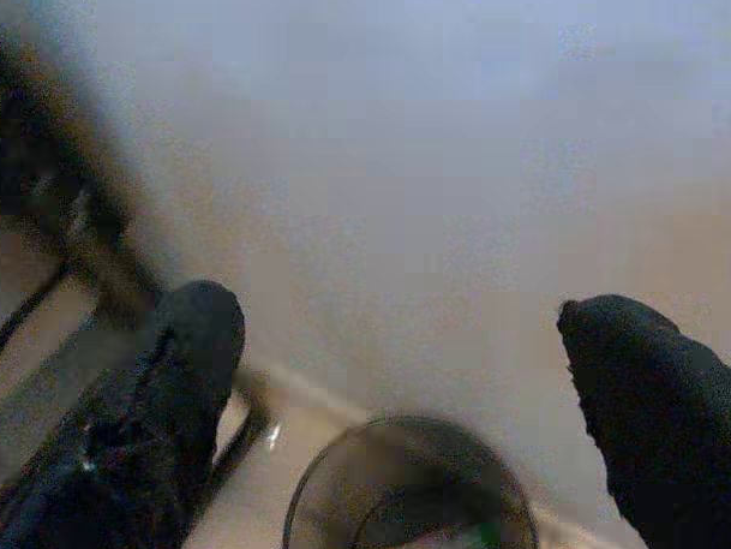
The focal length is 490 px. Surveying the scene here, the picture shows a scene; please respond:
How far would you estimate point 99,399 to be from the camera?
0.205ft

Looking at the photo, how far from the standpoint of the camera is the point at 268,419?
30.38 inches

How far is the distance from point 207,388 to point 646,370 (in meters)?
0.07

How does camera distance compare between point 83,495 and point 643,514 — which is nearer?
point 83,495

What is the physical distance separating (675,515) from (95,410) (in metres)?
0.08

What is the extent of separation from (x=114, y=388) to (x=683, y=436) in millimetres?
79

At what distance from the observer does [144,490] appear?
65 millimetres

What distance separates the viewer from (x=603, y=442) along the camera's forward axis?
9.1 centimetres

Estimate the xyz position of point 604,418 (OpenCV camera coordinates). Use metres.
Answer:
(0.044, 0.026, 0.089)

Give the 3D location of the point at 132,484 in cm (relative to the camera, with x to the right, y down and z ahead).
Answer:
(-3.0, 2.7, 6.4)

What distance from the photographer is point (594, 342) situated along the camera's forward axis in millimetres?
91

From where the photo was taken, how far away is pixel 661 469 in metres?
0.07

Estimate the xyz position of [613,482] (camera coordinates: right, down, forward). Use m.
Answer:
(0.045, 0.038, 0.088)

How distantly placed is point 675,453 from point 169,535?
0.07 metres

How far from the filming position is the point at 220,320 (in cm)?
8.6

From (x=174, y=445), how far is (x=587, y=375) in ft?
0.25

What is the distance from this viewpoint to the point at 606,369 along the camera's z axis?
0.285 feet

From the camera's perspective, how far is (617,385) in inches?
3.29

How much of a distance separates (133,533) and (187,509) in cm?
1.2
